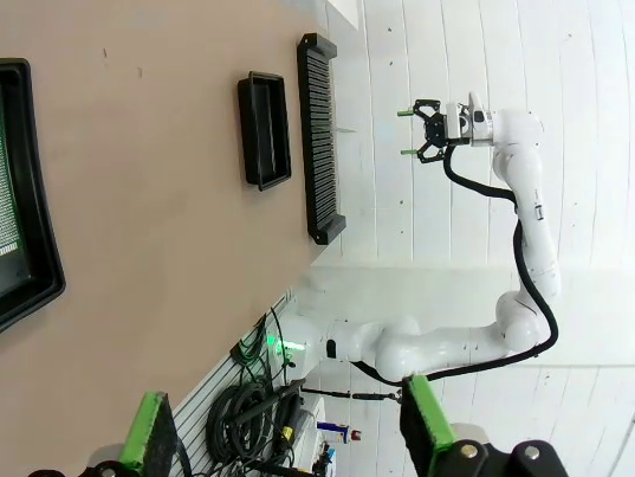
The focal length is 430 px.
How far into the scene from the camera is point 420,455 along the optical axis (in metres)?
0.116

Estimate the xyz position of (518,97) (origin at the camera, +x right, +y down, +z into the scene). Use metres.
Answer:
(0.946, -0.668, 1.791)

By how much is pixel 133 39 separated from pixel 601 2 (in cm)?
214.5

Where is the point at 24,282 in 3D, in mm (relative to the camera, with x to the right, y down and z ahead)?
(-234, 32, 284)

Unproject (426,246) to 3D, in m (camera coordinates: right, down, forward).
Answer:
(0.551, 0.039, 2.121)

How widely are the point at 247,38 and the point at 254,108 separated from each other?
137mm

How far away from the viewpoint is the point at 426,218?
6.872 ft

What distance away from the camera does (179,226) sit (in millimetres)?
503

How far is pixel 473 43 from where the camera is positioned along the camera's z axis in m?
1.802

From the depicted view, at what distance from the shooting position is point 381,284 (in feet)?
7.288

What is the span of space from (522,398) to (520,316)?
1.471 meters

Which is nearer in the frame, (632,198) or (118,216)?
(118,216)

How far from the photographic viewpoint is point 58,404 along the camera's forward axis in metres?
0.312

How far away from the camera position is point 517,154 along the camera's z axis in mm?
881

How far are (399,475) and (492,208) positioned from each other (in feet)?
5.891

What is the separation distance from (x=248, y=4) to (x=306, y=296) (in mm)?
1866

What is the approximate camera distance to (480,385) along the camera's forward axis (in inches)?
83.48

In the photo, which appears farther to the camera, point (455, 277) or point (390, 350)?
point (455, 277)

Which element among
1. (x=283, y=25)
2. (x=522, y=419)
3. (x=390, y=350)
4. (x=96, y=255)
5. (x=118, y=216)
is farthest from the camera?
(x=522, y=419)

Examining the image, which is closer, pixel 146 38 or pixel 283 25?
pixel 146 38

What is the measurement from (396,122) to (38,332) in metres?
1.948

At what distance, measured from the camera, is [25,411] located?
27.5 cm

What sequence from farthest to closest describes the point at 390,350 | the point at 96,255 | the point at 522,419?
1. the point at 522,419
2. the point at 390,350
3. the point at 96,255
